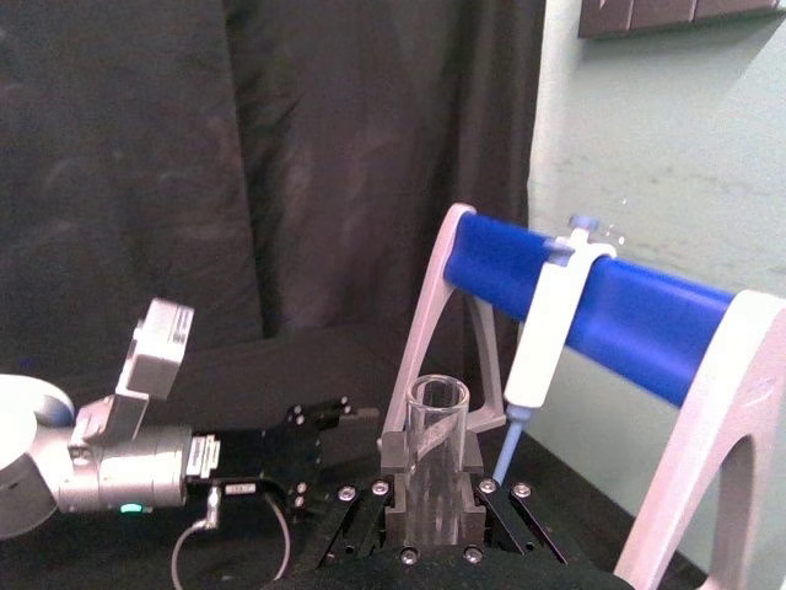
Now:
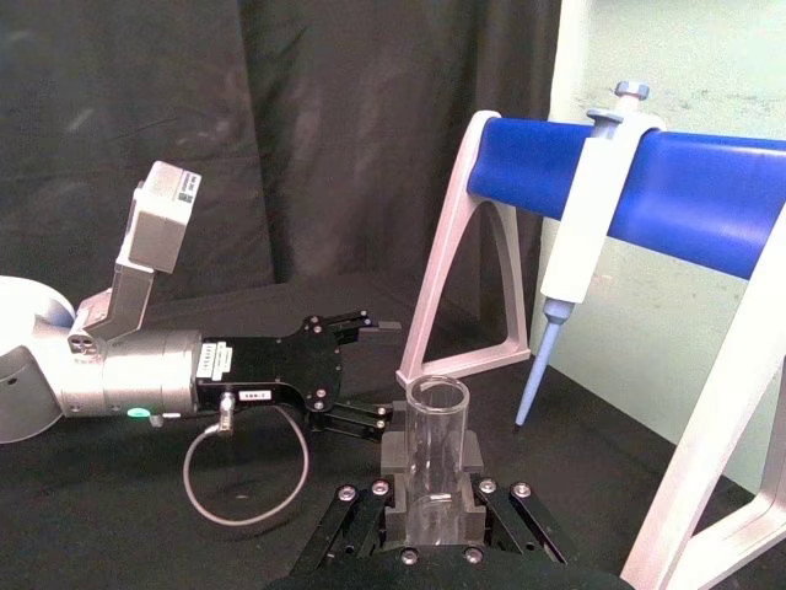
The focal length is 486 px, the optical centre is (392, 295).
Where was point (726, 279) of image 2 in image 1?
hidden
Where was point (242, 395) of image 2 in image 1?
[228, 488]
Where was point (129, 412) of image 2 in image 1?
[122, 508]
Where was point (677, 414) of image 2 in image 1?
[651, 468]
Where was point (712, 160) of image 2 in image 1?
[652, 295]
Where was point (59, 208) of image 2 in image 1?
[57, 273]
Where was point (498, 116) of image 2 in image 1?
[472, 211]
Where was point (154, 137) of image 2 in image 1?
[149, 201]
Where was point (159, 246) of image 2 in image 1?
[155, 380]
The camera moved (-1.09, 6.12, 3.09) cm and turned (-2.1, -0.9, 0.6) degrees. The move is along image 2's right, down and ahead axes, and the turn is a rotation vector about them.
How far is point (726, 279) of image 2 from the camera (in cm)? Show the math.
Same point in image 1: hidden, so can't triangulate
Depth ~ 65.2 cm
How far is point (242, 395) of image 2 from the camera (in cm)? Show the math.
Same point in image 1: (228, 488)
Lens distortion: small
Without the rotation = (228, 488) rotated by (2.1, 0.9, -0.6) degrees = (241, 468)
Shift in y = 468 - 395 = 73 px
Pixels from centre = 468 - 295 = 173 px
Depth = (focal length * move down - pixels from centre * move ahead) / shift = (486 * 6.12 - 173 * 3.09) / 73 = (2974.32 - 534.57) / 73 = 2439.75 / 73 = 33.4 cm
